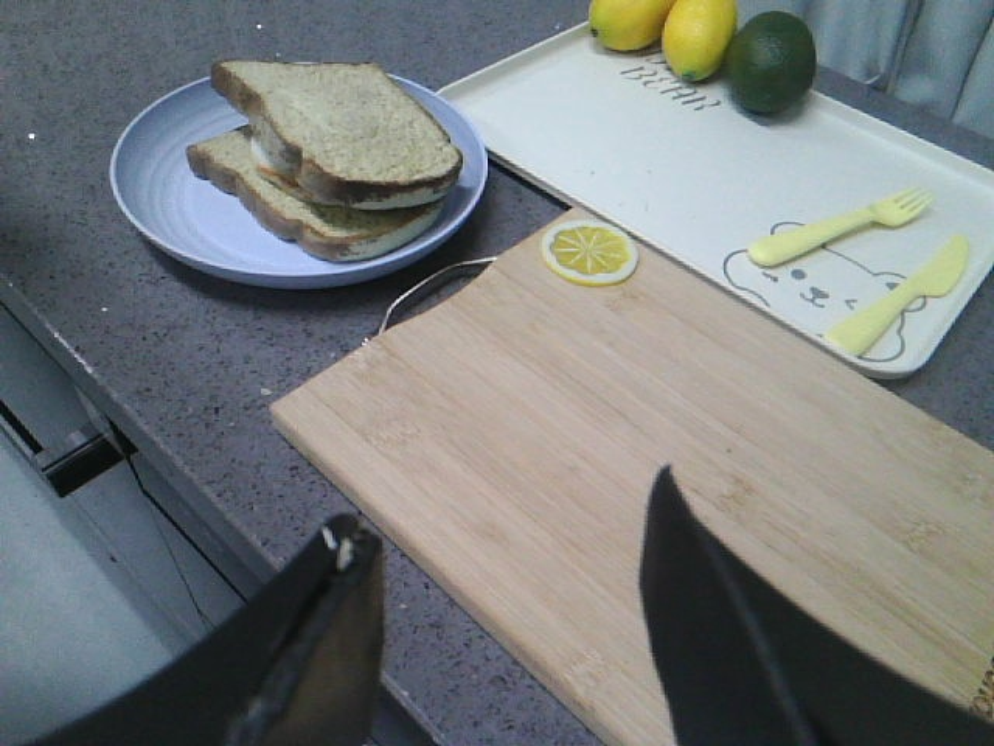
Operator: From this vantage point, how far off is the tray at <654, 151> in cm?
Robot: 56.7cm
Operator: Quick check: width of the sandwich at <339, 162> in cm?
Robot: 15.5cm
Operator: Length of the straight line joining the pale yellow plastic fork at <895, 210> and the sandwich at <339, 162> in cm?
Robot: 37.6cm
